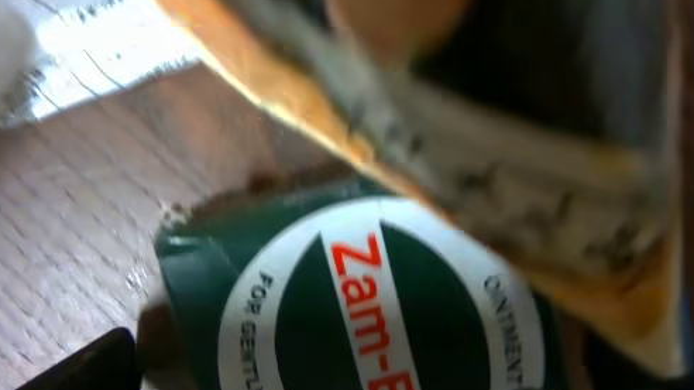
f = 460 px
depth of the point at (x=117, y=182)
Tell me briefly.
It's 3.8 inches away.
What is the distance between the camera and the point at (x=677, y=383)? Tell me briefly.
I'd say 2.8 inches.
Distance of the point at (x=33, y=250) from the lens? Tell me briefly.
3.9 inches.
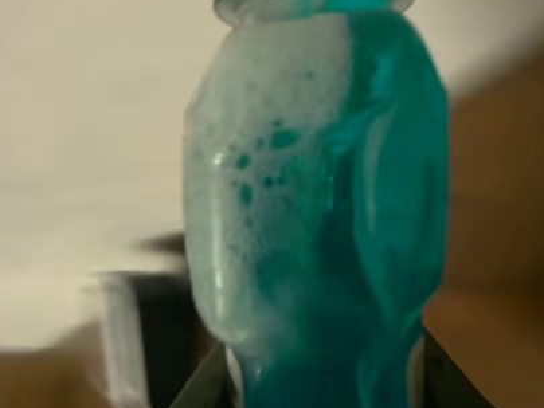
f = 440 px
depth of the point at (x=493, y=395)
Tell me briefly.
It's 7.0 inches away.
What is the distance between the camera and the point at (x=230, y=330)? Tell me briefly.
I'd say 2.7 inches.
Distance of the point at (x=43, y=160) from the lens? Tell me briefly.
11.8 inches.
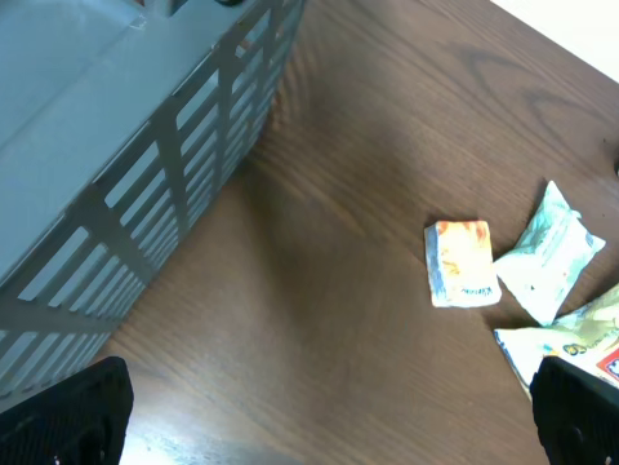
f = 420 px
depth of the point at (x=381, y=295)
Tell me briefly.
It's 14.4 inches away.
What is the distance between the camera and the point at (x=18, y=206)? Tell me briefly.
I'd say 3.3 inches.
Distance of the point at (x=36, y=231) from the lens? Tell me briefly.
3.3 inches.
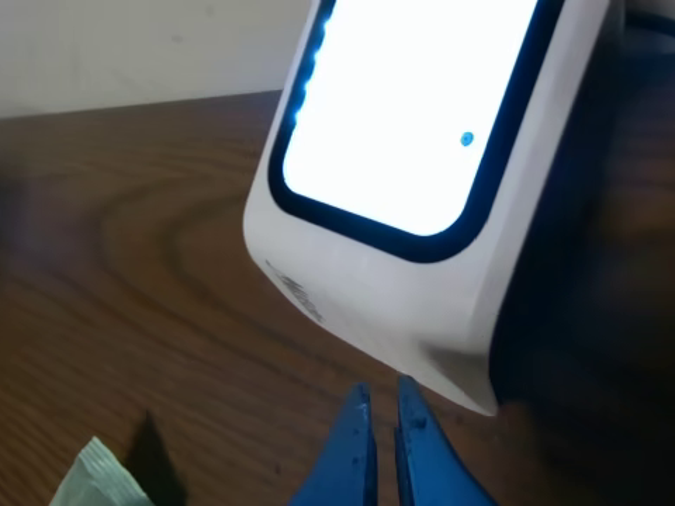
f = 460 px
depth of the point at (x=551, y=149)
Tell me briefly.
It's 3.8 inches away.
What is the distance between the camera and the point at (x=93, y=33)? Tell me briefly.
I'd say 11.6 inches.
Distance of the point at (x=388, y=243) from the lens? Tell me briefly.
4.4 inches.
